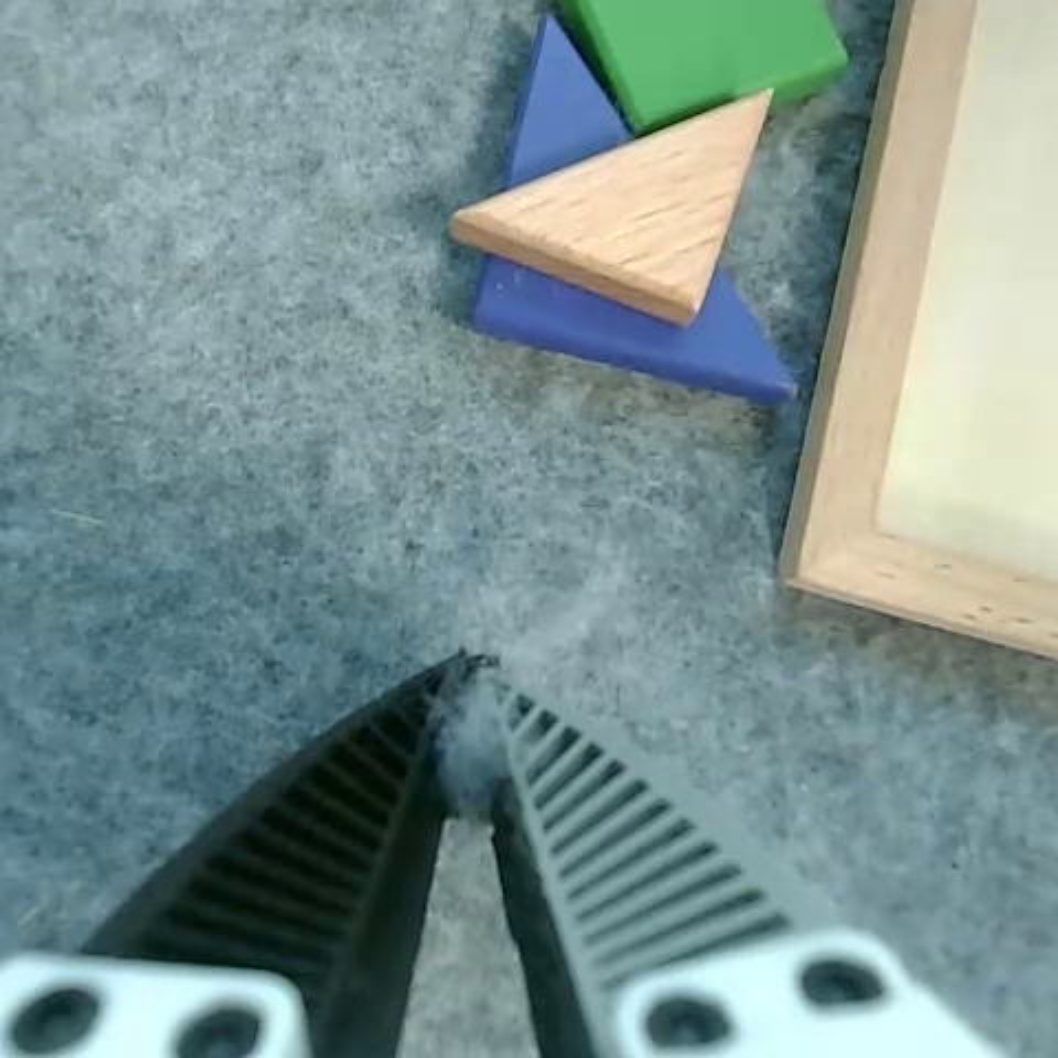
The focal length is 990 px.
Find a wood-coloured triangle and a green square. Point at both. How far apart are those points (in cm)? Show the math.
Wood-coloured triangle: at (640, 210), depth ≈ 13.2 cm
Green square: at (695, 45), depth ≈ 14.5 cm
Gap in the image plane ≈ 3.0 cm
Depth gap = 14.5 - 13.2 = 1.3 cm
Distance = √(gap in the image plane² + depth gap²) = √(3.0² + 1.3²) = 3.3 cm
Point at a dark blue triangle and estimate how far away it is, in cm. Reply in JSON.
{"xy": [585, 309], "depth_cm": 13.7}
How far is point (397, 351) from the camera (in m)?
0.144
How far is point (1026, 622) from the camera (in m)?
0.138
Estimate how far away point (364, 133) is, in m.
0.149
